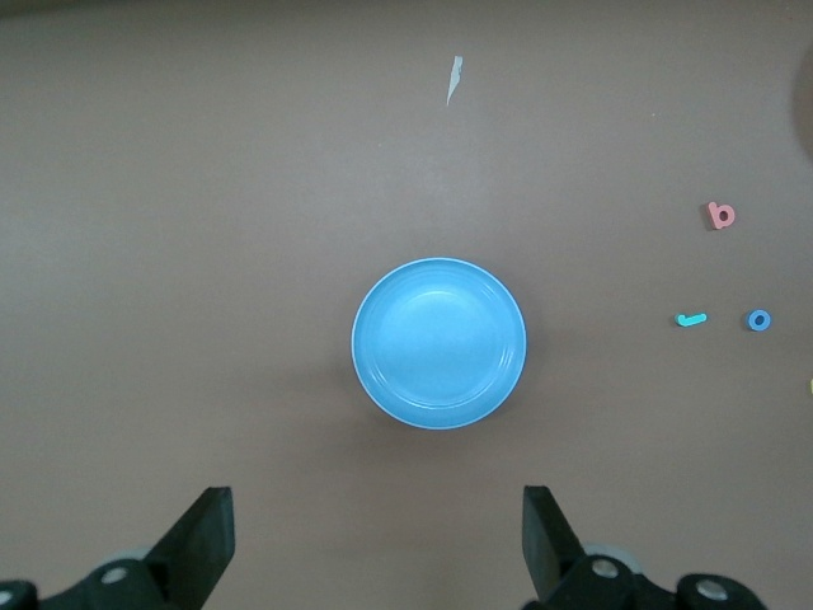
the blue plate at 438,343 fingertip range:
41 cm.
